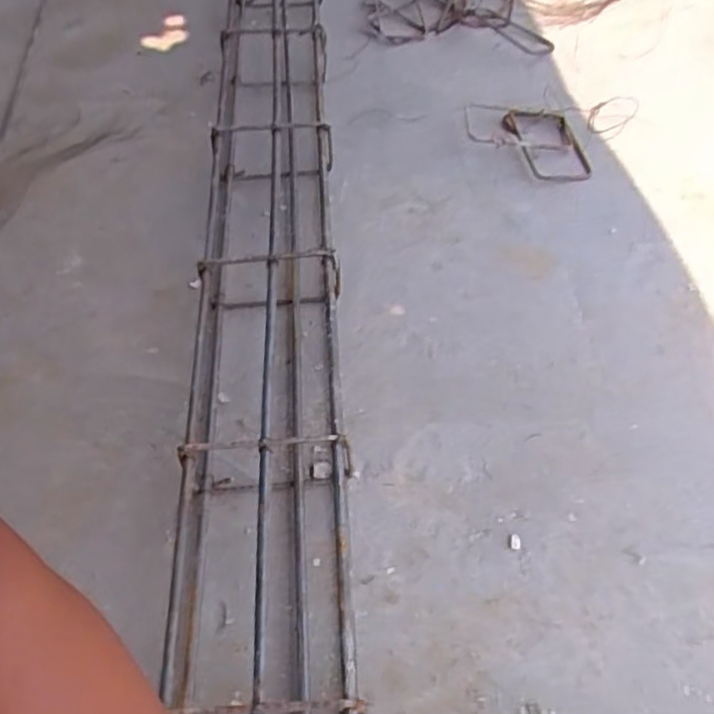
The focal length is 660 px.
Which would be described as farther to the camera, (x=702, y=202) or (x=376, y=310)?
(x=702, y=202)

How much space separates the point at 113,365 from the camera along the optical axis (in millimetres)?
784

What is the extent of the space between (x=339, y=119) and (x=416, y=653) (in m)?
0.810

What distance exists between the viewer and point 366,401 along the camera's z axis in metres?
0.708

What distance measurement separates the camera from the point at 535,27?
113.2cm

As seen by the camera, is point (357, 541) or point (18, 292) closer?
point (357, 541)

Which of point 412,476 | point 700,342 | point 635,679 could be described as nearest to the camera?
point 635,679

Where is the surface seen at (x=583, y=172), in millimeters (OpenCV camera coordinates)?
(311, -253, 922)

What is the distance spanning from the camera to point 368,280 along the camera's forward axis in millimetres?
845

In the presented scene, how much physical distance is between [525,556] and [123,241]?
2.206ft

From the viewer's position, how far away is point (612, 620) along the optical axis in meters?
0.560

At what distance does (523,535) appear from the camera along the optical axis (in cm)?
61.1

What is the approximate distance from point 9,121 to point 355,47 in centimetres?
64.9

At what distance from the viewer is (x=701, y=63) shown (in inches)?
42.22

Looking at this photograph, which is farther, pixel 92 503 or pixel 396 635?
pixel 92 503

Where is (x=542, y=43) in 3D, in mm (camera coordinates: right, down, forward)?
(302, -507, 1103)

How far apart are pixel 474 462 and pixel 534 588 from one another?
13.4 centimetres

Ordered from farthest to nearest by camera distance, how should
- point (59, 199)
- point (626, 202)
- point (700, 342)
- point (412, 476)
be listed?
point (59, 199), point (626, 202), point (700, 342), point (412, 476)

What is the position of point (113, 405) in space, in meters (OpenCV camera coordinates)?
(-0.278, 0.056, 0.748)

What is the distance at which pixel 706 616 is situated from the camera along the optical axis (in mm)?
558

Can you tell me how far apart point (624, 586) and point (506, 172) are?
0.583 meters

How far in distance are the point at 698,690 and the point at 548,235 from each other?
53.2cm

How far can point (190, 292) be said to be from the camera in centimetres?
83.3
